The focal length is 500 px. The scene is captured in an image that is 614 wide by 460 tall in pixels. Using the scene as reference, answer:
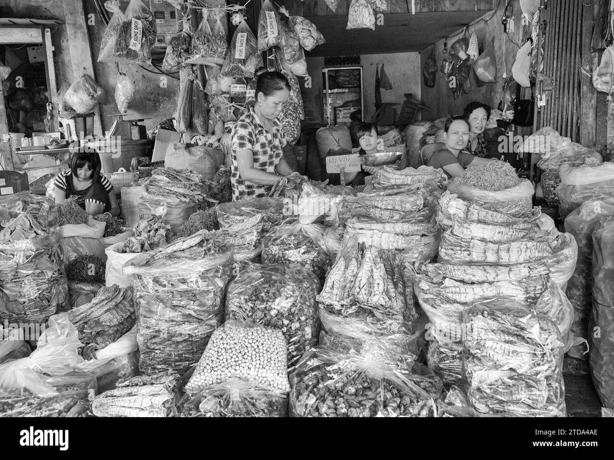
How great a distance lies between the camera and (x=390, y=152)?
396 centimetres

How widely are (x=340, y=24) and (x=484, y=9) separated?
1.41 meters

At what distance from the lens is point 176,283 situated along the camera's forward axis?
174 centimetres

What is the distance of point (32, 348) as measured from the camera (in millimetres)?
2282

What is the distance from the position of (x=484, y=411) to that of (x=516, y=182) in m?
0.92

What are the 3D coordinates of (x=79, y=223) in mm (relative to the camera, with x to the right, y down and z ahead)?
(-1275, -39, 2793)

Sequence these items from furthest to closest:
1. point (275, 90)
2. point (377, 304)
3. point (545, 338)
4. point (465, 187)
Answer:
point (275, 90), point (465, 187), point (377, 304), point (545, 338)

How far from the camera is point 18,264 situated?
221 centimetres

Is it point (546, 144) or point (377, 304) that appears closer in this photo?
point (377, 304)

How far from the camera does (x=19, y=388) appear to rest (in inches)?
62.8

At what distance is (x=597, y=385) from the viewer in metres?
1.87

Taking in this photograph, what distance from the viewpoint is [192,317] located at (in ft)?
5.81

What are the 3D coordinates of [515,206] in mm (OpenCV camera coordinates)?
(747, -84, 1783)

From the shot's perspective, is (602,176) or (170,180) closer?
(602,176)

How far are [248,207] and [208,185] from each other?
3.77 feet

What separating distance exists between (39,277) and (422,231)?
5.63ft

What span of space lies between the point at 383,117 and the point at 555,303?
618 centimetres

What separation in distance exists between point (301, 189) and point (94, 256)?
1.18 m

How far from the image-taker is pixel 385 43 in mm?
6871

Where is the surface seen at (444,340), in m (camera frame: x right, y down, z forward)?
(0.45, 0.37, 1.64)

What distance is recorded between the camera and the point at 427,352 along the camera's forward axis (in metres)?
1.76

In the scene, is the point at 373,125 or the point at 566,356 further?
the point at 373,125

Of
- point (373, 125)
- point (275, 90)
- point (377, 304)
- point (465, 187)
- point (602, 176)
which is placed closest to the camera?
point (377, 304)
